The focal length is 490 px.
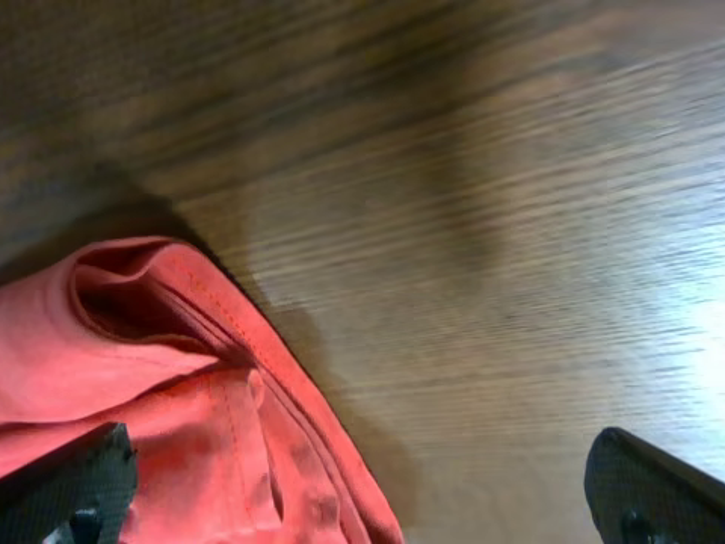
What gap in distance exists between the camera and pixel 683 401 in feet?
0.431

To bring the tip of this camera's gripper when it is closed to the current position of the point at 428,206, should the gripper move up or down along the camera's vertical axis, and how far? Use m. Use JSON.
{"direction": "up", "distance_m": 0.051}

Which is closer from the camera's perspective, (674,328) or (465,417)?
(674,328)

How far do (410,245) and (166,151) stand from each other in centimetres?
6.9

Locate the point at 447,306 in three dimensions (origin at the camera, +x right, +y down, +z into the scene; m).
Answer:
(0.023, 0.009, 0.133)

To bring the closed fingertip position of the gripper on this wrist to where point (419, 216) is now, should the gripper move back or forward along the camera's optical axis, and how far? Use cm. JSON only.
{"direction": "forward", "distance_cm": 2.8}

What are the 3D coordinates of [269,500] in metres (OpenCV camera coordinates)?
(-0.030, 0.074, 0.159)

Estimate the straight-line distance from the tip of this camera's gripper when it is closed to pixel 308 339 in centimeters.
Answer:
5.9

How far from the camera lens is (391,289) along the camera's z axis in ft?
0.442

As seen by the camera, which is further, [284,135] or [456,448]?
[456,448]

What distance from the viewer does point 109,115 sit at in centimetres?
12.9

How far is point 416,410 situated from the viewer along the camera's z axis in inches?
6.05

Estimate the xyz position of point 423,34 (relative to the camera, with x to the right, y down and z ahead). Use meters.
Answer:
(0.013, -0.050, 0.103)

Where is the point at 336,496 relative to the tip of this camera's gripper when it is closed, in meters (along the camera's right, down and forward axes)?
(-0.009, 0.044, 0.075)

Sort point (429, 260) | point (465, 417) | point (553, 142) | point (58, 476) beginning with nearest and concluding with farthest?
point (58, 476), point (553, 142), point (429, 260), point (465, 417)

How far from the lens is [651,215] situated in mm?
111

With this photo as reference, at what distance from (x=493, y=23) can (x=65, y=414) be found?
168mm

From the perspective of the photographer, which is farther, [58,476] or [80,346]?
[80,346]

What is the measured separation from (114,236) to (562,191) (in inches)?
4.97

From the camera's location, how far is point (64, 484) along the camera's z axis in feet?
0.238

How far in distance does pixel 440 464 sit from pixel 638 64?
5.03 inches

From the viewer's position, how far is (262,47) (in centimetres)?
11.2

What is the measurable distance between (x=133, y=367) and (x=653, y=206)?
143 mm

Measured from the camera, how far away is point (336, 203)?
126mm

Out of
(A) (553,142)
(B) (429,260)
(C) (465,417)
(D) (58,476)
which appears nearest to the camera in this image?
(D) (58,476)

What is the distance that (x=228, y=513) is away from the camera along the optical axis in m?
0.161

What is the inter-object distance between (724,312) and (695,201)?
3.0 cm
